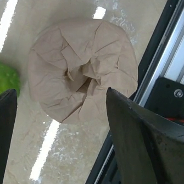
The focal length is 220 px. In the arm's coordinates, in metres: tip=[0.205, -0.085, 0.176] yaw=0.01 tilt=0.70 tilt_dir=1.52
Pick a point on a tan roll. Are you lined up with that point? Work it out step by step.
Tan roll: at (83, 67)
Where the gripper would land if lowered straight down: (59, 77)
Gap right in the picture ~ 0.024 m
Gap up in the picture ~ 0.008 m
Picture right, in the arm's axes = (cos(yaw), sin(yaw)) = (cos(0.01), sin(0.01)) = (1.000, 0.010)
Picture up, in the arm's axes = (-sin(yaw), cos(yaw)) = (-0.010, 1.000)
Move = gap right * picture right + gap up * picture up = 0.024 * (1.000, 0.010) + 0.008 * (-0.010, 1.000) = (0.024, 0.008) m
Goal = tip + move = (0.205, -0.085) + (0.024, 0.008) = (0.229, -0.077) m
Length of the move = sqrt(0.024**2 + 0.008**2) = 0.025 m
Lined up (within 0.02 m)? 0.025 >= 0.02, so no
